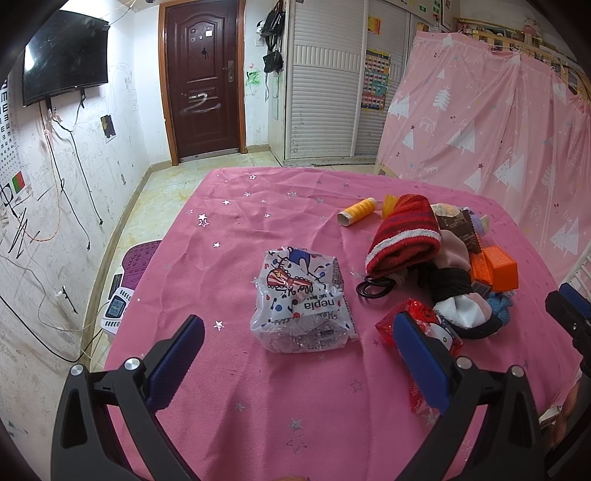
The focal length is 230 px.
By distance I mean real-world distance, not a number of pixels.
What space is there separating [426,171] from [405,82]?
761 millimetres

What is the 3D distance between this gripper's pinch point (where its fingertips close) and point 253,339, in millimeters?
39

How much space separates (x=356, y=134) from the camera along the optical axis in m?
2.082

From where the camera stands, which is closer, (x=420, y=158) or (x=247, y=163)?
(x=420, y=158)

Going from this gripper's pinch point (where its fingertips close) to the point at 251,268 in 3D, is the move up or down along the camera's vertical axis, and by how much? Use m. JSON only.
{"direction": "up", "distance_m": 0.021}

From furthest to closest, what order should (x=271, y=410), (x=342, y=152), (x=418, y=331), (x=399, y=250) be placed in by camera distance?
(x=342, y=152) > (x=399, y=250) > (x=271, y=410) > (x=418, y=331)

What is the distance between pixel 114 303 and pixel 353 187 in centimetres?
102.7

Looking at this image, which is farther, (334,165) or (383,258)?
(334,165)

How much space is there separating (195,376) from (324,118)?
2252mm

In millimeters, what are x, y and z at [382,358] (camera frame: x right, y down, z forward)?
(58, 72, 134)

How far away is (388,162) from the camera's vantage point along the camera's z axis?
163.7 cm

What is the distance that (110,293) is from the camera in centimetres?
87.3

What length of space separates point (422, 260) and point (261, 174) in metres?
0.257

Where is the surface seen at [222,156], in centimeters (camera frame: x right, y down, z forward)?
(-86.3, -111.1, 237.5)

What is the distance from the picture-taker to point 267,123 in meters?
2.292

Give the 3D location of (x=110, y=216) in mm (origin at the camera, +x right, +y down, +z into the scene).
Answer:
(-1341, -257, 1212)

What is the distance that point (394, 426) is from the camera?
97 mm

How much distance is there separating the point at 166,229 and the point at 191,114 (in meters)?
1.499

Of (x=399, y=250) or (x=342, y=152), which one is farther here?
(x=342, y=152)

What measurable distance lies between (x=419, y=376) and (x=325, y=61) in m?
2.242

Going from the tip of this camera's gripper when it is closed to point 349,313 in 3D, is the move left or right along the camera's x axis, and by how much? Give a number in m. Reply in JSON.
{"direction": "right", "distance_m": 0.036}

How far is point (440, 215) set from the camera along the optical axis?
0.197 m

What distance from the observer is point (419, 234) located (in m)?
0.145

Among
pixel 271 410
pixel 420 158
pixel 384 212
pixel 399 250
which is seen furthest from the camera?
pixel 420 158

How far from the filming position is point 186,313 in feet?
0.499

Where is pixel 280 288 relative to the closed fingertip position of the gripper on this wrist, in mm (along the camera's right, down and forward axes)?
(-10, -12, 13)

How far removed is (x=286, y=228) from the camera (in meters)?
0.231
